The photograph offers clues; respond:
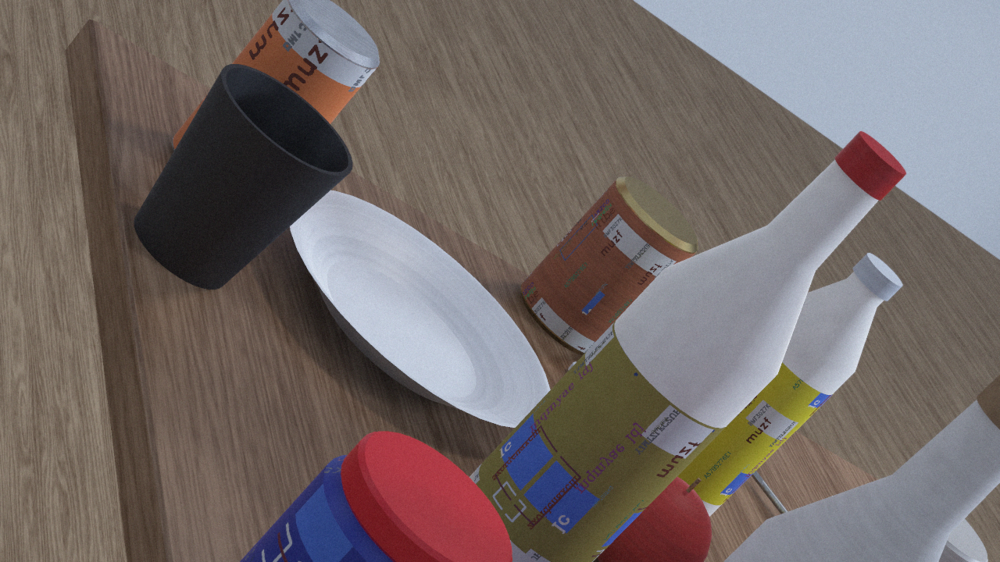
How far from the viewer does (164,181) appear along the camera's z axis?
1.066 metres

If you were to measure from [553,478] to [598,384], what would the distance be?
0.053 meters

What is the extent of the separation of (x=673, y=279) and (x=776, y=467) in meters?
0.554

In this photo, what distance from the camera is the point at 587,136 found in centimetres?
464.5

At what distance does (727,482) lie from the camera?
4.264 ft

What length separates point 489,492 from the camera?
3.329ft

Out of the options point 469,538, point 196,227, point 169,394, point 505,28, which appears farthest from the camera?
point 505,28

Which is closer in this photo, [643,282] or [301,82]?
[301,82]

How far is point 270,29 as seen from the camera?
3.777 ft

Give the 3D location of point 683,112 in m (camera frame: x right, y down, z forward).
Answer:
(0.502, -0.461, 5.512)

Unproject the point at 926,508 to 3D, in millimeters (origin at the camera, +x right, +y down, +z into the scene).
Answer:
(166, 89, 786)

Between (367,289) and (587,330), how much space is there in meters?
0.213

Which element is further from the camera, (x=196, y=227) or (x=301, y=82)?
(x=301, y=82)

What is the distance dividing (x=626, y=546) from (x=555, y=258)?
308 millimetres

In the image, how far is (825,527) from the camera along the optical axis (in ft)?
2.613

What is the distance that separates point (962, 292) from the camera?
6250mm

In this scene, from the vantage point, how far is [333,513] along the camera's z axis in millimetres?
786
